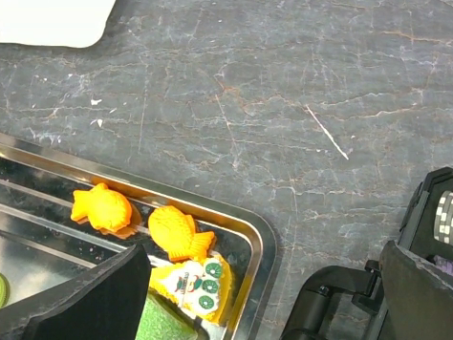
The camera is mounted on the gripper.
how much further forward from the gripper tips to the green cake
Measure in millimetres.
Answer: 32mm
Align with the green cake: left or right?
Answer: Left
